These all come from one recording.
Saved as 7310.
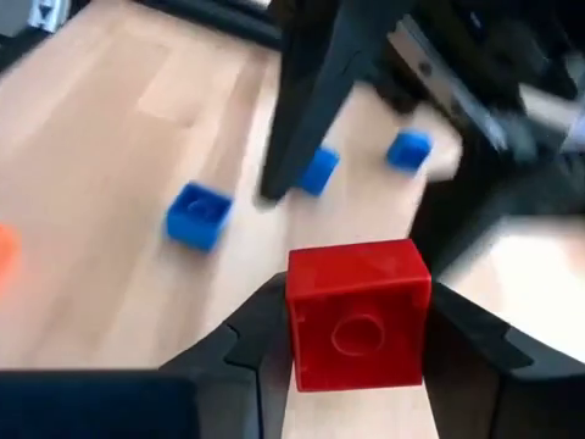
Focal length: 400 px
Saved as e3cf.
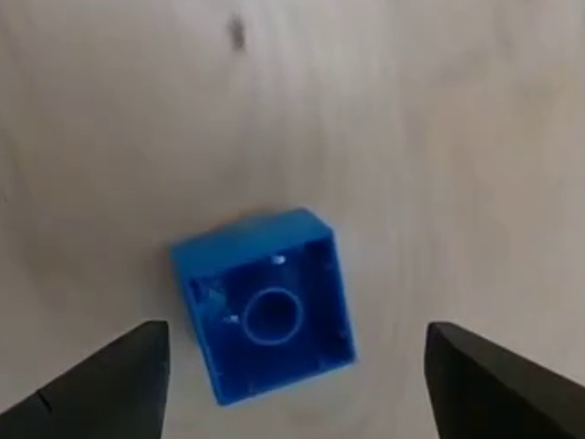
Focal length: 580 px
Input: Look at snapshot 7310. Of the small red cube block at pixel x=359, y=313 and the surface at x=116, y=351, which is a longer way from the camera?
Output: surface at x=116, y=351
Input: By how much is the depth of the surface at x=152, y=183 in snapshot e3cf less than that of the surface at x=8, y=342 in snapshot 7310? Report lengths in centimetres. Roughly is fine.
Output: 6
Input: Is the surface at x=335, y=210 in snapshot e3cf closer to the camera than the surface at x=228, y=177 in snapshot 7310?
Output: yes
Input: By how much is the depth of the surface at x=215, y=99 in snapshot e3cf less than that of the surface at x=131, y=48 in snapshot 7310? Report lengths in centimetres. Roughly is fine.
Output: 25
